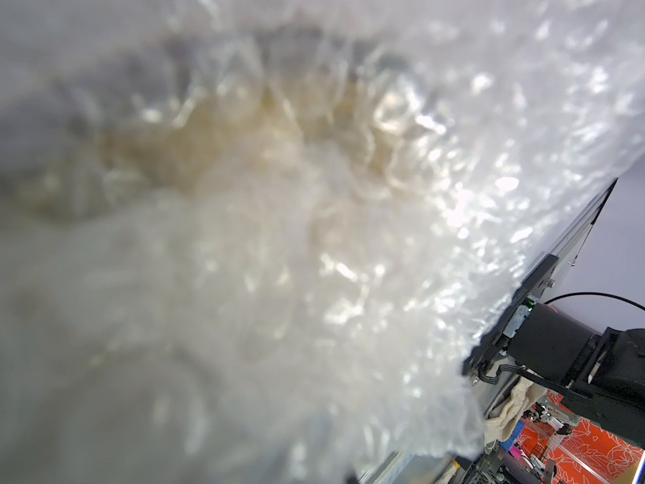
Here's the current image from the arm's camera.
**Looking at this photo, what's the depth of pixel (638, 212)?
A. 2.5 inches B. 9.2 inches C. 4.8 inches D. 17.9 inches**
D

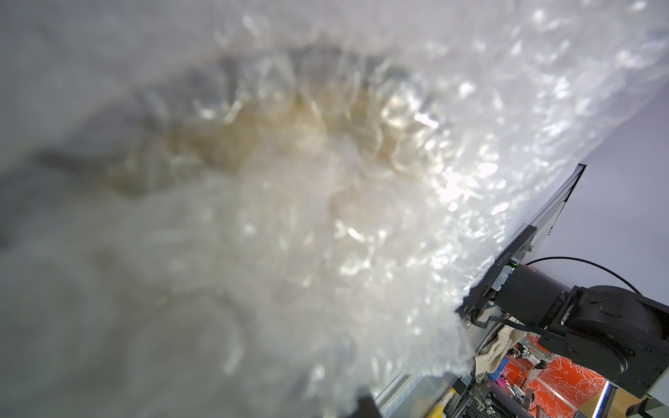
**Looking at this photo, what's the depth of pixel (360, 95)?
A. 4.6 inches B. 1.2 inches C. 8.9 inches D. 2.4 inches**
D

